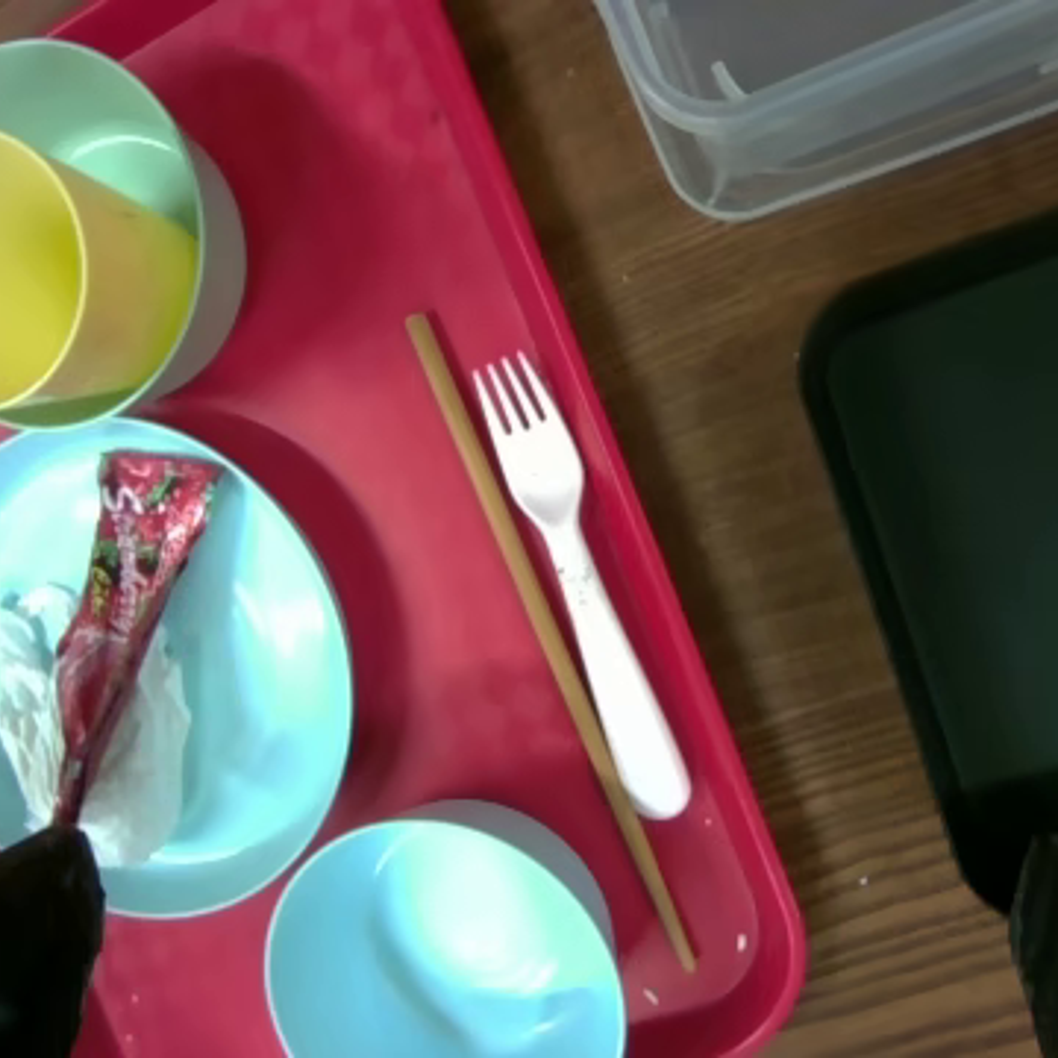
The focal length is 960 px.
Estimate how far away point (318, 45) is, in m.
0.316
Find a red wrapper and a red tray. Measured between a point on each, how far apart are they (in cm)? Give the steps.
Red wrapper: at (157, 486), depth ≈ 33.6 cm
Red tray: at (312, 86), depth ≈ 31.8 cm
Difference across the image ≈ 14.6 cm
Depth difference = 33.6 − 31.8 = 1.8 cm
Total distance = √(difference across the image² + depth difference²) = √(14.6² + 1.8²) = 14.7 cm
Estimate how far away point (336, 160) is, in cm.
31.9
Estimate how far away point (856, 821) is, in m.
0.308
